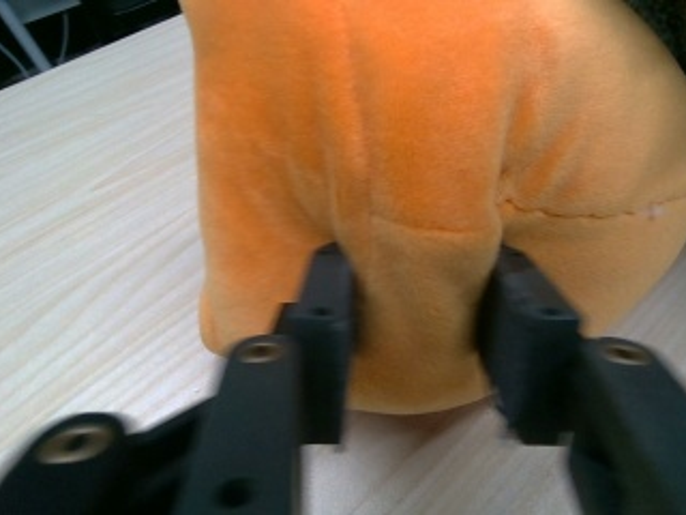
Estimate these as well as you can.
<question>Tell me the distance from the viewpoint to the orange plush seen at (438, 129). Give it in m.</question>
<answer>About 0.094 metres.</answer>
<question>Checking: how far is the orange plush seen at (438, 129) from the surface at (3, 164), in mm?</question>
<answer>About 278 millimetres.</answer>
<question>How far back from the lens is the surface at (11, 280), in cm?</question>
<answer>About 21.0 centimetres.</answer>
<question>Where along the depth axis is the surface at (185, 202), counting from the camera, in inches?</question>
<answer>About 8.8 inches.</answer>
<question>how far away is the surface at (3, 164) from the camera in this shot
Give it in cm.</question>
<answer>About 27.4 centimetres.</answer>
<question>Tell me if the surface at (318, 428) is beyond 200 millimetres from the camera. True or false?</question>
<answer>False.</answer>
